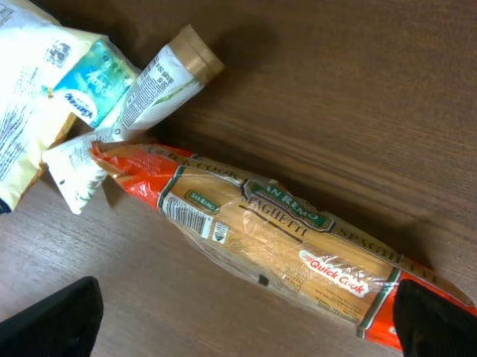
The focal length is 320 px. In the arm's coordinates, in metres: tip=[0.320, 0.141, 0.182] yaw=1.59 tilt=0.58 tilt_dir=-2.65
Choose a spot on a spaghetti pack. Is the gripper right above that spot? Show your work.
Spaghetti pack: pixel (273, 243)
Going straight down, the gripper lands at: (302, 242)
Offset right in the picture ≈ -0.021 m
Offset up in the picture ≈ -0.002 m
Picture right, in the arm's axes = (cos(yaw), sin(yaw)) = (cos(1.59), sin(1.59)) = (-0.019, 1.000)
Picture up, in the arm's axes = (-sin(yaw), cos(yaw)) = (-1.000, -0.019)
Move = offset right * picture right + offset up * picture up = -0.021 * (-0.019, 1.000) + (-0.002) * (-1.000, -0.019) = (0.002, -0.021) m
New position = tip + move = (0.320, 0.141) + (0.002, -0.021) = (0.322, 0.120) m
Distance to move = sqrt(0.002^2 + (-0.021)^2) = 0.021 m
Lined up (within 0.02 m)? 0.021 >= 0.02, so no
